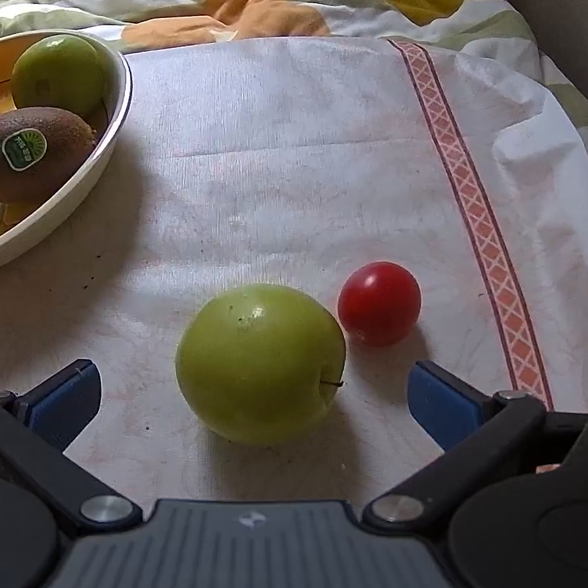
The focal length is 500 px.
(1) If you cut out the green apple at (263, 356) and the brown kiwi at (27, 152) and pasted them in a row keeping their left-to-right order, which would be leftmost, the brown kiwi or the green apple?
Solution: the brown kiwi
(2) To crop the brown kiwi out of this picture while leaving the green apple in, which edge, left or right, should the crop come from?
Solution: left
(3) If a depth cutoff kept only the closer of the brown kiwi and the green apple, would the brown kiwi be kept?
Solution: no
(4) If a flash went off at the camera, which object would its light reach last, the brown kiwi or the green apple?
Solution: the brown kiwi
